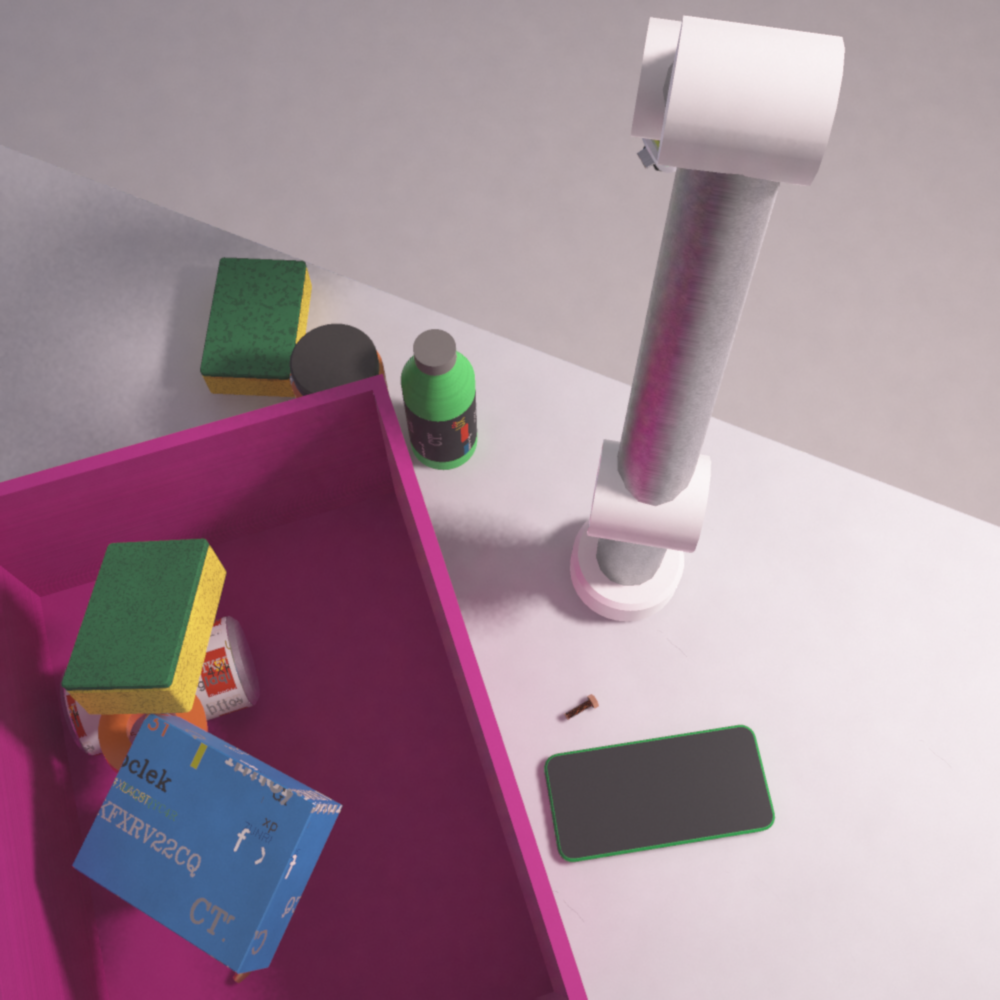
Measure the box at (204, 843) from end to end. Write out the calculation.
Physical size ≈ 13.1 cm
Edge pixels: (109, 791), (300, 895)
Size in pixels = √((300 − 109)² + (895 − 791)²) = 217 px
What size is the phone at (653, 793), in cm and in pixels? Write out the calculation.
Physical size ≈ 15.4 cm
Edge pixels: (551, 810), (765, 775)
Size in pixels = √((765 − 551)² + (810 − 775)²) = 217 px
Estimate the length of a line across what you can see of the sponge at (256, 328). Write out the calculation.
Physical size ≈ 11.8 cm
Edge pixels: (245, 394), (268, 259)
Size in pixels = √((268 − 245)² + (394 − 259)²) = 137 px
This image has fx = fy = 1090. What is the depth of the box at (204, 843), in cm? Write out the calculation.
Distance = focal length × physical size / size in pixels = 1090 × 13.1 / 217 = 65.8 cm
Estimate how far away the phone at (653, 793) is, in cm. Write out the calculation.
Distance = focal length × physical size / size in pixels = 1090 × 15.4 / 217 = 77.4 cm
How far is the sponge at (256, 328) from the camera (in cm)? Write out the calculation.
Distance = focal length × physical size / size in pixels = 1090 × 11.8 / 137 = 93.9 cm
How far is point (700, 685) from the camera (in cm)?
80.6
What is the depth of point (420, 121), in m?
1.92
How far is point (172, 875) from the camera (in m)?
0.62
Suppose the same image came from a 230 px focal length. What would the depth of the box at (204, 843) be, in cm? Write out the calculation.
Distance = focal length × physical size / size in pixels = 230 × 13.1 / 217 = 13.9 cm
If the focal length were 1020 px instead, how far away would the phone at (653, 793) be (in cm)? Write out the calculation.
Distance = focal length × physical size / size in pixels = 1020 × 15.4 / 217 = 72.4 cm
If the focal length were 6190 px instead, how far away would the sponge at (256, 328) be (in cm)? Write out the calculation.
Distance = focal length × physical size / size in pixels = 6190 × 11.8 / 137 = 533.2 cm
